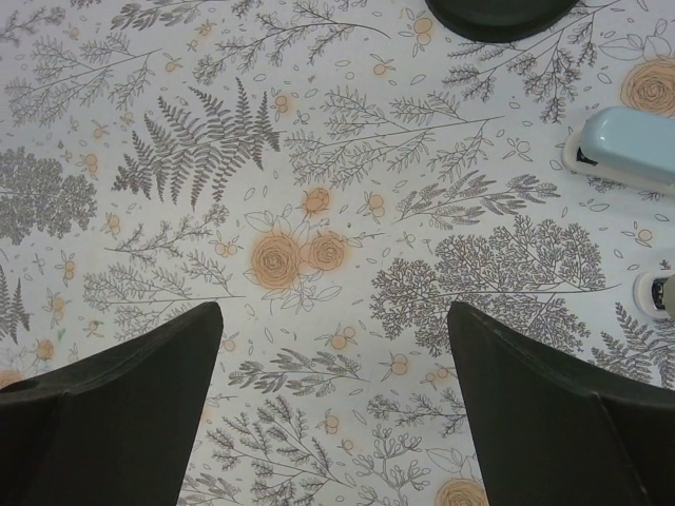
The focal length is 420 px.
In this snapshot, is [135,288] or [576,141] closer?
[576,141]

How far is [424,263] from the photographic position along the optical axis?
29.3 cm

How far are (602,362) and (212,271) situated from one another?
28.6cm

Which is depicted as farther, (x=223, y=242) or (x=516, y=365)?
(x=223, y=242)

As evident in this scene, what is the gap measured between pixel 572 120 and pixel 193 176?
0.923ft

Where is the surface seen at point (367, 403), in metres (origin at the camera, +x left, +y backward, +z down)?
(-0.022, -0.302, 0.106)

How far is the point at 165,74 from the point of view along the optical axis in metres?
0.34

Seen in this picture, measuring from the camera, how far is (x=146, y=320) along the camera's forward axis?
0.35 metres

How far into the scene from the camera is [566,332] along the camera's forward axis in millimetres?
271

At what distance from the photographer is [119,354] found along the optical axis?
3.66 inches

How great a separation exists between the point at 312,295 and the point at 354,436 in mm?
108

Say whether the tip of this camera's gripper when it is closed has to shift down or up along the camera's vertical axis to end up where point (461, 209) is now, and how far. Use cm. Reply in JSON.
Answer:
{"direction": "up", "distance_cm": 5.3}

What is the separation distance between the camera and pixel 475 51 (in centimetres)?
28.6

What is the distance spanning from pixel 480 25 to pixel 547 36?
0.05 metres

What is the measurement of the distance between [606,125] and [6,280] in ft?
1.61

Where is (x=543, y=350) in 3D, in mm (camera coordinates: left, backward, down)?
(-48, -97, 22)

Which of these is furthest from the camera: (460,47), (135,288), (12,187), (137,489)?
(12,187)

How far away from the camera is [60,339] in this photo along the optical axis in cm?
36.7

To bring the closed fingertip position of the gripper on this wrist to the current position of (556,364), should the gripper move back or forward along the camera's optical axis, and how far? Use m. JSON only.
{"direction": "back", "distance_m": 0.062}

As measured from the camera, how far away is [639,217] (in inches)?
10.29

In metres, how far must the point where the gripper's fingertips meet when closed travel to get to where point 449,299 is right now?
0.16

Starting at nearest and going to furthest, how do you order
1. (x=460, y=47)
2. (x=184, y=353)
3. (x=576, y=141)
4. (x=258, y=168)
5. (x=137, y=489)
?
1. (x=137, y=489)
2. (x=184, y=353)
3. (x=576, y=141)
4. (x=460, y=47)
5. (x=258, y=168)

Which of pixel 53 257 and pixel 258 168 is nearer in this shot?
pixel 258 168

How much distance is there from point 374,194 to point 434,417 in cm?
16.4

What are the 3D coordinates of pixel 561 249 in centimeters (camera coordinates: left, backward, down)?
(-14.8, -27.2, -0.5)

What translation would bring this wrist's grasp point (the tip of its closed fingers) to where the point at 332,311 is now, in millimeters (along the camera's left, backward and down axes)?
(2, -159, 21)

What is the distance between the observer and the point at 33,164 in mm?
376
